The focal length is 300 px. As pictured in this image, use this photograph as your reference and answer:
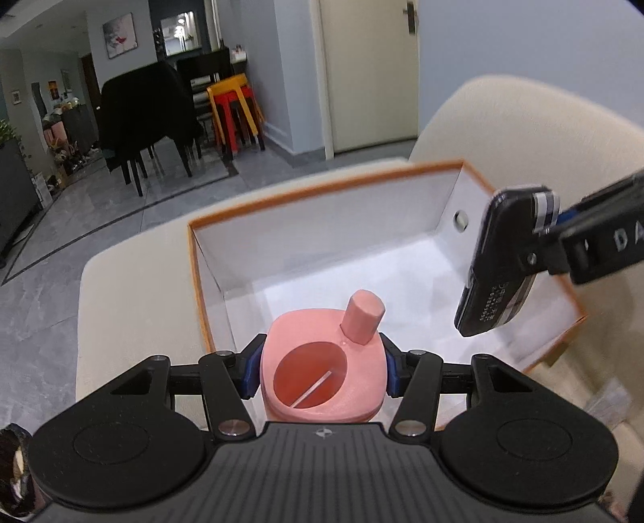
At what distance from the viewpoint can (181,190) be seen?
1738 mm

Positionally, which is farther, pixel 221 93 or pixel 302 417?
pixel 221 93

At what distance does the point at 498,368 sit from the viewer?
0.083 meters

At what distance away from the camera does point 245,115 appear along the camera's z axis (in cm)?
183.1

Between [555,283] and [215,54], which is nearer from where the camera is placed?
[555,283]

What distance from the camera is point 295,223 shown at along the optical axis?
0.920ft

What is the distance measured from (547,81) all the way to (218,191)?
5.461ft

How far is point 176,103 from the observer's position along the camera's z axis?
148.9 centimetres

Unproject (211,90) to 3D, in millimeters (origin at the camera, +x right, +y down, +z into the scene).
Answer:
(-775, -1219, 1690)

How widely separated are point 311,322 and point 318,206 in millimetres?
167

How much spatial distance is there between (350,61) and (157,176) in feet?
5.389

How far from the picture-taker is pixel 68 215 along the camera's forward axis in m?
1.826

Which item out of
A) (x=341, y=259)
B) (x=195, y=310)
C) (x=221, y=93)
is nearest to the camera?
(x=195, y=310)

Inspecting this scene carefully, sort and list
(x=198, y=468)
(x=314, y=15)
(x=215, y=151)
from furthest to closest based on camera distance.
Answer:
(x=215, y=151) > (x=314, y=15) > (x=198, y=468)

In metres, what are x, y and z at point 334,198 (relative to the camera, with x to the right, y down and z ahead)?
(0.009, -0.065, 0.271)

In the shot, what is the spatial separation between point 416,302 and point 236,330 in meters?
0.190

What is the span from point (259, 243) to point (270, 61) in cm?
175.7

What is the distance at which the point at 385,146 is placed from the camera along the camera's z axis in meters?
1.965

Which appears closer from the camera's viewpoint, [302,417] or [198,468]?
[198,468]

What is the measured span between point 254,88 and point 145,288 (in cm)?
220.9

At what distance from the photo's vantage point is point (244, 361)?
0.108 metres

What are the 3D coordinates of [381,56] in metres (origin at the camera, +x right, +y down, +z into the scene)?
(0.359, -1.346, 1.540)

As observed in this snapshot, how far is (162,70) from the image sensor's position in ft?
4.338
